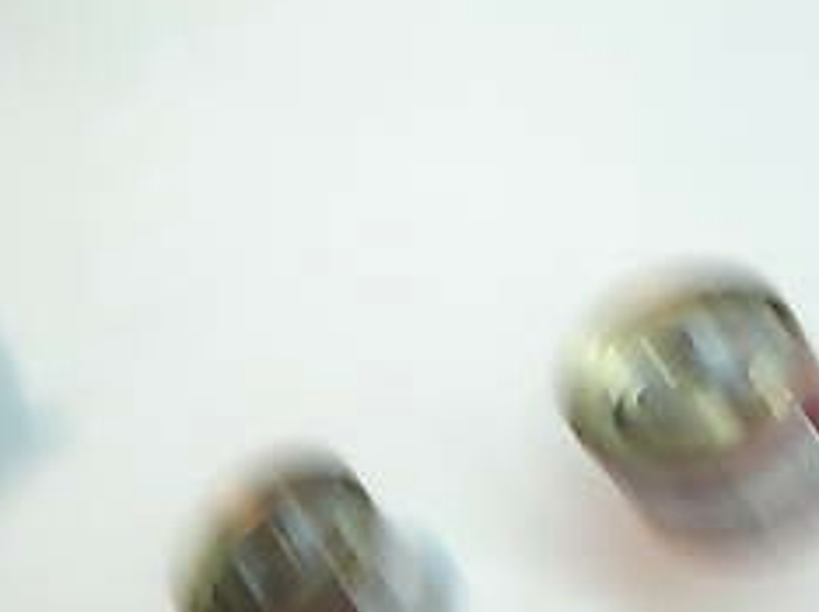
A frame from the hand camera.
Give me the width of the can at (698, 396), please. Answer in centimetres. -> About 5.0 cm.
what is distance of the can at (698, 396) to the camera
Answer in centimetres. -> About 34.4 cm.
